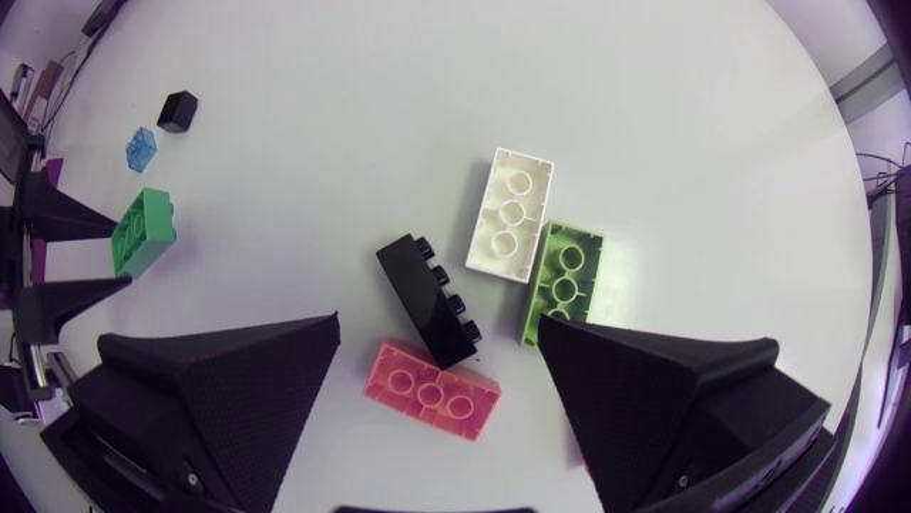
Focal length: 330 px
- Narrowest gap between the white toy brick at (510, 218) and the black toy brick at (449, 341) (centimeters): 1.1
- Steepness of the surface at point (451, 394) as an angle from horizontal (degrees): 6
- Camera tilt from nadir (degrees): 6
